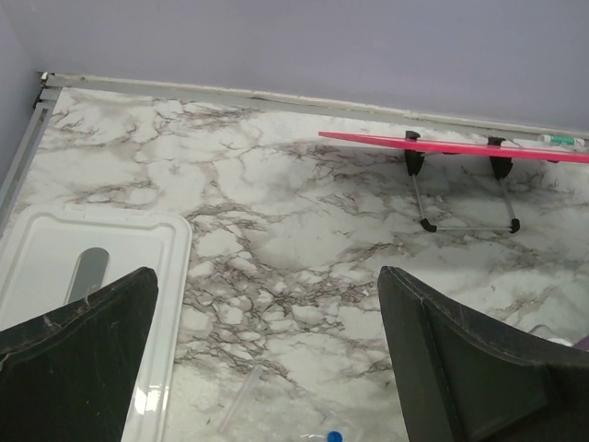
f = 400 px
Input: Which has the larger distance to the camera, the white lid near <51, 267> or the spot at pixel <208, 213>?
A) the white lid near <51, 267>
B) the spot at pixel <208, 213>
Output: B) the spot at pixel <208, 213>
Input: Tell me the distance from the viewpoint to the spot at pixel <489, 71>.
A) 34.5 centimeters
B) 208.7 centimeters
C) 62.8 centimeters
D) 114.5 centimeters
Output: C) 62.8 centimeters
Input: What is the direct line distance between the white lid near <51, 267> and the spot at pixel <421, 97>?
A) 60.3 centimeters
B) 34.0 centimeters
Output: A) 60.3 centimeters
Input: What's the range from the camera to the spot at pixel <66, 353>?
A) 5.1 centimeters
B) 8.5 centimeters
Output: B) 8.5 centimeters
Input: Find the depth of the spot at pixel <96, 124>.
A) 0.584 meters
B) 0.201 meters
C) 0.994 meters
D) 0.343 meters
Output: A) 0.584 meters
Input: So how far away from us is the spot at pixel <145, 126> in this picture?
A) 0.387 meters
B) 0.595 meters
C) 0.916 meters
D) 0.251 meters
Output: B) 0.595 meters
